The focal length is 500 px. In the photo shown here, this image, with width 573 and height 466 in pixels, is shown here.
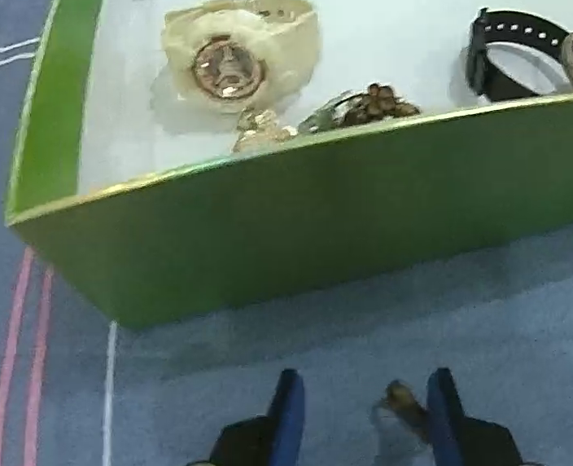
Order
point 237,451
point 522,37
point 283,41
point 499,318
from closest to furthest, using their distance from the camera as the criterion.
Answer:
point 237,451, point 499,318, point 283,41, point 522,37

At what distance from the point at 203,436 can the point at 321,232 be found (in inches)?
2.81

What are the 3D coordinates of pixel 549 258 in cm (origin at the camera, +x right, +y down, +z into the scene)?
(9.1, 0.8, 15.6)

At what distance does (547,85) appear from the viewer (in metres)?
0.195

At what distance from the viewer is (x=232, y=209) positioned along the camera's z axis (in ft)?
0.369

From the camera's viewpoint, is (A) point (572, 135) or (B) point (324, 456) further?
(B) point (324, 456)

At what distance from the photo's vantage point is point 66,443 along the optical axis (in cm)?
14.4

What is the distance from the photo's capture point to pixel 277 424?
0.098 meters

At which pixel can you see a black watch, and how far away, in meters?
(505, 53), 0.207 meters

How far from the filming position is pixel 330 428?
0.139 meters

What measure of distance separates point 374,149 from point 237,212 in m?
0.034

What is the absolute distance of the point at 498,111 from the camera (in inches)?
3.87

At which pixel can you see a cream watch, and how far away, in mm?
(233, 53), 175 mm

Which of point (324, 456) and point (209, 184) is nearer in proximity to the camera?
point (209, 184)

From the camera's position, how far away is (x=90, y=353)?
0.159 metres

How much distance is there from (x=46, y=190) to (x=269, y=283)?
70mm

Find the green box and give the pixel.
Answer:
(363,228)

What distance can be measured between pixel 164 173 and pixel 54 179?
4.9 cm

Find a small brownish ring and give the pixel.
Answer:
[401,397]

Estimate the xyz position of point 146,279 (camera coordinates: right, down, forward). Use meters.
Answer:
(-0.038, 0.012, 0.132)

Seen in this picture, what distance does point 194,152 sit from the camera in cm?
19.4
